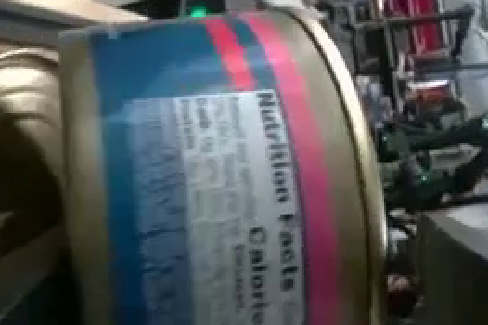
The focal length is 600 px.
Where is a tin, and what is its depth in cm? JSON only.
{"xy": [229, 221], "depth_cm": 8.9}
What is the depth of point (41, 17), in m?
0.36
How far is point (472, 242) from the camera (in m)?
0.09
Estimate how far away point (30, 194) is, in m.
0.12
